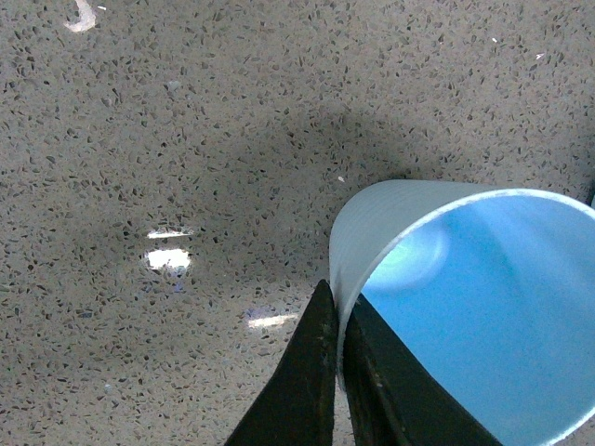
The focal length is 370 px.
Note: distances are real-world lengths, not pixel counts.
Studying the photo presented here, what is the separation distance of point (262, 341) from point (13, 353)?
0.339 ft

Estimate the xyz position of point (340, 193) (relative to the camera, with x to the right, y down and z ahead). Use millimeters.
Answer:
(20, -16, 167)

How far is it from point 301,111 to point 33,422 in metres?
0.18

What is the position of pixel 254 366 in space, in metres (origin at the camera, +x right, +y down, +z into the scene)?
(-0.020, 0.065, 0.174)

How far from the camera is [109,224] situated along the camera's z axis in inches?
5.94

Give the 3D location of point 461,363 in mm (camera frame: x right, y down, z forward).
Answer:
(58, 47, 129)

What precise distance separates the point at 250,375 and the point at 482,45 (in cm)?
18.7

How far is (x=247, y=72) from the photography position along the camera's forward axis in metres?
0.15

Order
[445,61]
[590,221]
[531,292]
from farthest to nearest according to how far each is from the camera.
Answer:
[445,61], [531,292], [590,221]

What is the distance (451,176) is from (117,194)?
14.9cm

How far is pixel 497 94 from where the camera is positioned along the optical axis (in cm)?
17.4

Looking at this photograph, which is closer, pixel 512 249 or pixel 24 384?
pixel 512 249

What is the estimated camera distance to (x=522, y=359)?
11.7 centimetres

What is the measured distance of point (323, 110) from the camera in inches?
6.29

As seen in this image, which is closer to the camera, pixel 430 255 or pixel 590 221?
pixel 590 221

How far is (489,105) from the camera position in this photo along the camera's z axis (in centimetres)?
17.4

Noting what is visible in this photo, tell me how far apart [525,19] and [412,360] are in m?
0.18

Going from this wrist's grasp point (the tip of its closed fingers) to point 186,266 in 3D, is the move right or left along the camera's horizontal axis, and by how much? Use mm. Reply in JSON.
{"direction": "left", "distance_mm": 58}

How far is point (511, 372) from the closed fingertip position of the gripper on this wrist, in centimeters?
6.5

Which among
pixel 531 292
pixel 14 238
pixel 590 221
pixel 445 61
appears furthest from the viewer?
pixel 445 61

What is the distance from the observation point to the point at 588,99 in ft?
0.60

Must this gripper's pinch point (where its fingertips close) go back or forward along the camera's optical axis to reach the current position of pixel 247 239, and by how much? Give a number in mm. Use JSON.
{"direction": "forward", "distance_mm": 61}

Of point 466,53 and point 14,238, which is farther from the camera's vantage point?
point 466,53

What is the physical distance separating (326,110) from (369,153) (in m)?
0.03

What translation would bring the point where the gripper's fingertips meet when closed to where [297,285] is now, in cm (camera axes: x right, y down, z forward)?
(-1.0, 0.8, 7.0)

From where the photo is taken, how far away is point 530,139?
181mm

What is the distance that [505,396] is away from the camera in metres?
0.11
